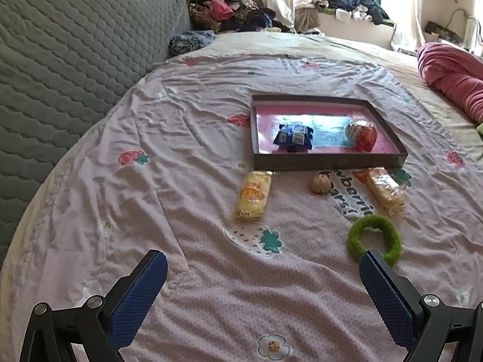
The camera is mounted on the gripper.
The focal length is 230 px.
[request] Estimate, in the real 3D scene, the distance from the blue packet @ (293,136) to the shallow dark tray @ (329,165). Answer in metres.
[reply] 0.084 metres
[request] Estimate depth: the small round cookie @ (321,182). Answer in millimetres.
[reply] 353 millimetres
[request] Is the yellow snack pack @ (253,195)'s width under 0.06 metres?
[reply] yes
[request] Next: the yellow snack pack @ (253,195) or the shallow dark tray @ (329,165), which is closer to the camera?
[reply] the yellow snack pack
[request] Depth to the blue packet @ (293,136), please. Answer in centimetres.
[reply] 41.2 centimetres
